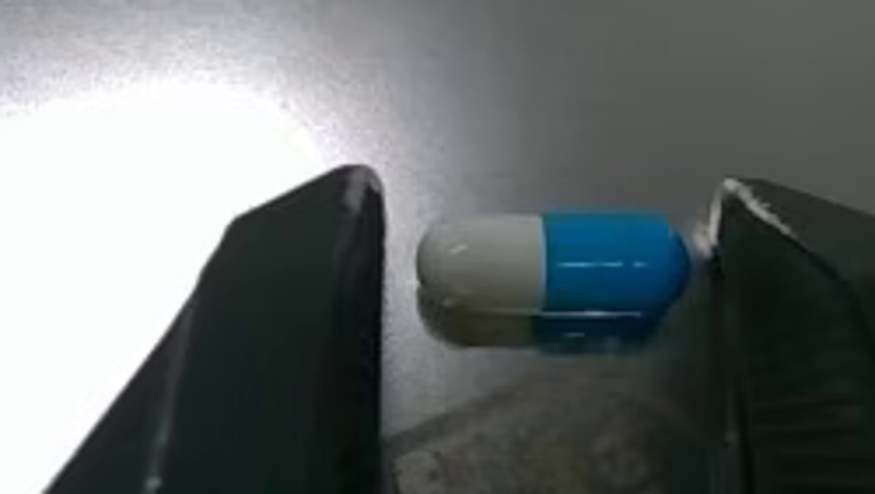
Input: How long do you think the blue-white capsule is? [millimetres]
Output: ~20 mm
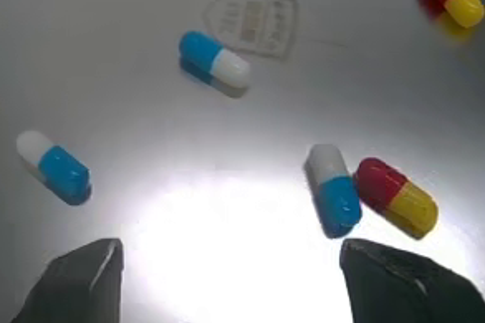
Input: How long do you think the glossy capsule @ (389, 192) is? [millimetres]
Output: ~20 mm
